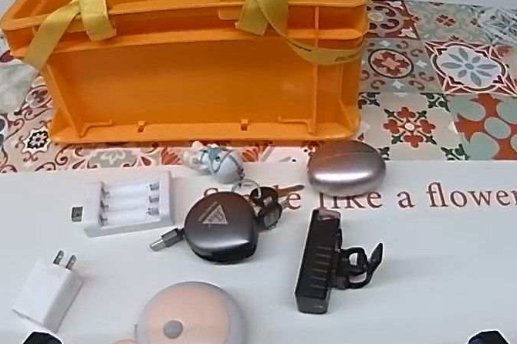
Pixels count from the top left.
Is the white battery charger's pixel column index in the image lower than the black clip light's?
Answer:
Yes.
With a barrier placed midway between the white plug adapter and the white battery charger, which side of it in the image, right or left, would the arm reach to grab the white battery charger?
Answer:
Right.
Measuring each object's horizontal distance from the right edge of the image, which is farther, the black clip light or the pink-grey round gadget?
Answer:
The pink-grey round gadget.
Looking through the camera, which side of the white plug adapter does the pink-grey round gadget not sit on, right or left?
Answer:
Left.
